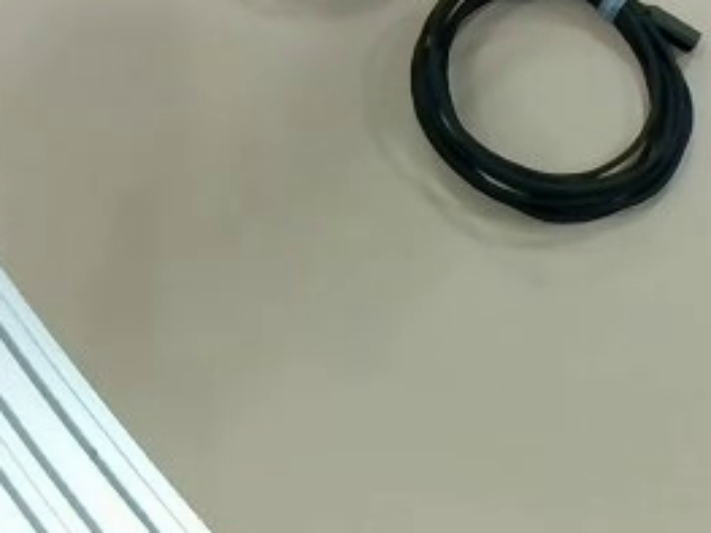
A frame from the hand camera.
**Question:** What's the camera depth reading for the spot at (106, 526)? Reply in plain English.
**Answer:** Looking through the camera, the spot at (106, 526) is about 60.1 cm away.

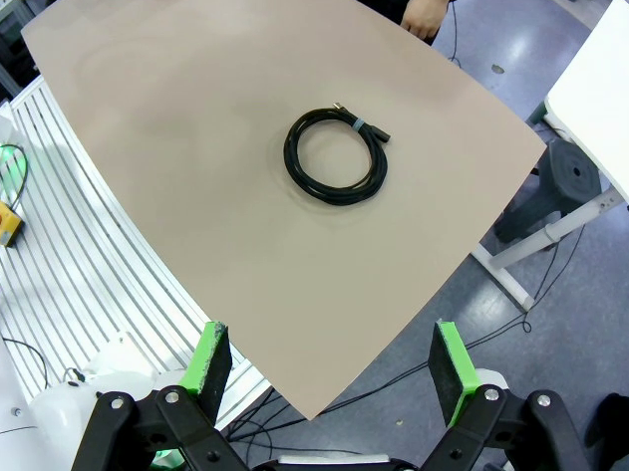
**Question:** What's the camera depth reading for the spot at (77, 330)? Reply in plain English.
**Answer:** Looking through the camera, the spot at (77, 330) is about 56.2 cm away.

